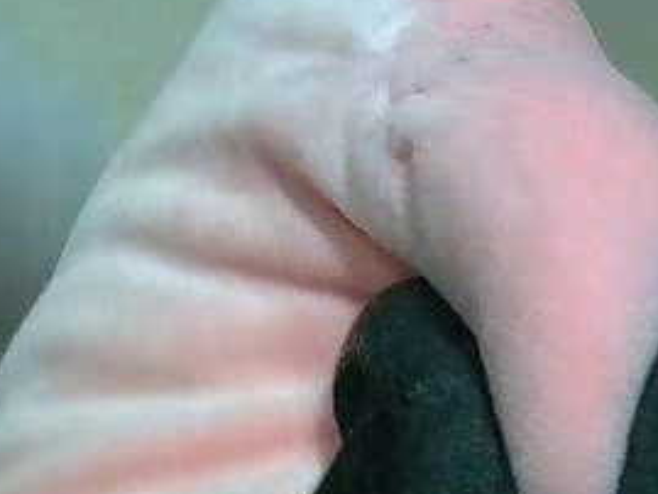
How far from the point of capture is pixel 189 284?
11.9 centimetres

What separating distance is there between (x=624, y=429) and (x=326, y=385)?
0.043m

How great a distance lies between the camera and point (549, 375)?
0.209ft

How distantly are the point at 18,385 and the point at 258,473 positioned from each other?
4.5cm

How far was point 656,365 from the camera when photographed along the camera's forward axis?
6.6 cm

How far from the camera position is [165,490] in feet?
0.337

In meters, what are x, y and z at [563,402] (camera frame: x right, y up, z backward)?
(0.015, -0.010, -0.063)

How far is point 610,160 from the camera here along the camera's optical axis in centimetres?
7.4

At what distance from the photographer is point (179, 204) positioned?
0.418 ft

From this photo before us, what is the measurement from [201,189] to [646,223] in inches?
2.68

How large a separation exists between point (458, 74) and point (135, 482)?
54 millimetres

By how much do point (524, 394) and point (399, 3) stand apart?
9.5 cm

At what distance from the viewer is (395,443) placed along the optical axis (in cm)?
6.6

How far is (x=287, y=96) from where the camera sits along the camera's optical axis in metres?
0.126

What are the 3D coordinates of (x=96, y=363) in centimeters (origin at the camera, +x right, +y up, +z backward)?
(-2.7, -1.3, -12.0)

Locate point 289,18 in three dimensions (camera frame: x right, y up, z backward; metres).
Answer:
(-0.006, 0.034, -0.153)

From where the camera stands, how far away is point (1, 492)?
0.116m
